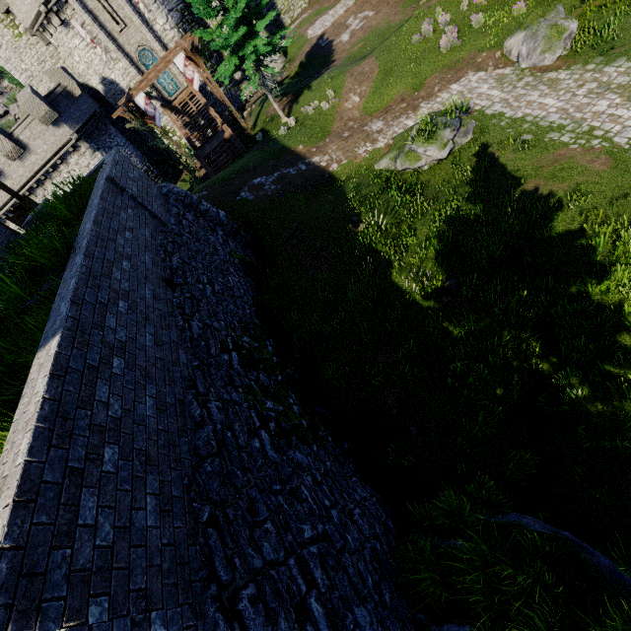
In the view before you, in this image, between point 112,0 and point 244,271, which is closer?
point 244,271

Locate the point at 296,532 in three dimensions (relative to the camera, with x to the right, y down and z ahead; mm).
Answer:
(-310, 3502, 5082)

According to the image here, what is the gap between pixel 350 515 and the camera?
6.22m

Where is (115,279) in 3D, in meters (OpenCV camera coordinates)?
(-3.90, -0.70, 6.16)

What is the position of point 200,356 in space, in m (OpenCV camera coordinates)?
(-2.47, 0.88, 6.78)

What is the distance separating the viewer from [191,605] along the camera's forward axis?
337 cm

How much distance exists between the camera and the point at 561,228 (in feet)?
31.7

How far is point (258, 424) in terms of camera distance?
20.9 ft

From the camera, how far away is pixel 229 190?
62.2 feet

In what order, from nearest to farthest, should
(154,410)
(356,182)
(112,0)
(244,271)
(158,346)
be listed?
(154,410) < (158,346) < (244,271) < (356,182) < (112,0)

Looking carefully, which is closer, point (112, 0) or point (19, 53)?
point (112, 0)

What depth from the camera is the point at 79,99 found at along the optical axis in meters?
25.8

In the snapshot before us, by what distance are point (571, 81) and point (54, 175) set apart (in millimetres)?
35655

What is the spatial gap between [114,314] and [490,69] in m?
19.6

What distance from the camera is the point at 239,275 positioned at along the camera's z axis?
11.8m

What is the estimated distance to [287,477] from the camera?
231 inches

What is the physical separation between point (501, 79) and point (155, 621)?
20.8m

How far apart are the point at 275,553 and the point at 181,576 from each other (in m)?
1.46

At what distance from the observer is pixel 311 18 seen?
34.2 metres

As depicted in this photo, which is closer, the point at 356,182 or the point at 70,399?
the point at 70,399

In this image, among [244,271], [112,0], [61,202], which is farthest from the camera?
[112,0]

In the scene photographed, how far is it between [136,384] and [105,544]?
7.23 feet

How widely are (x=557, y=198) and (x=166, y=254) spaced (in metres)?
12.2
